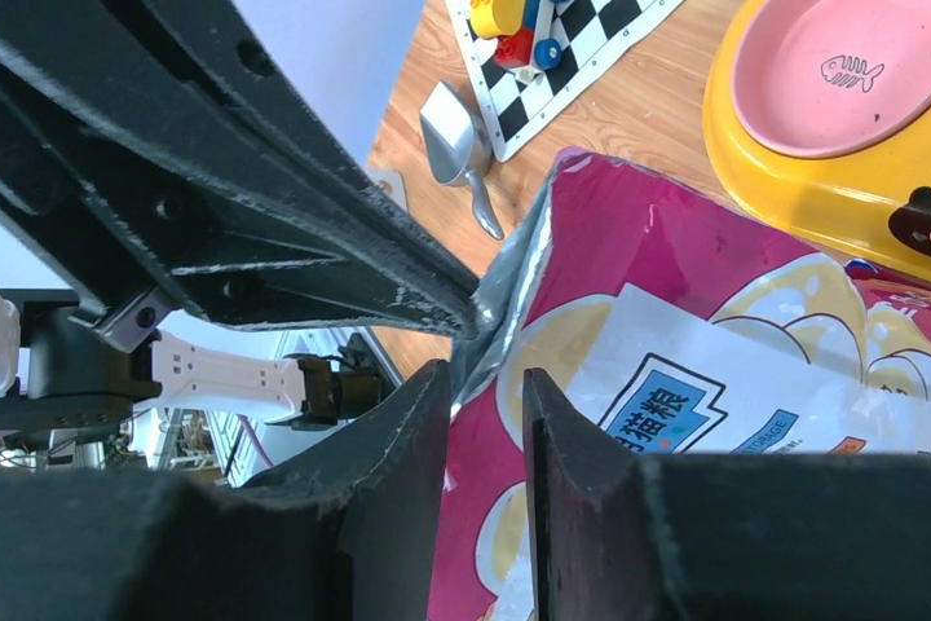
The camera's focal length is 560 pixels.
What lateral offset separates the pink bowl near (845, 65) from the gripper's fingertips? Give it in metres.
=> 0.218 metres to the right
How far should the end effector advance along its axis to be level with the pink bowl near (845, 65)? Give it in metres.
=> 0.257 metres
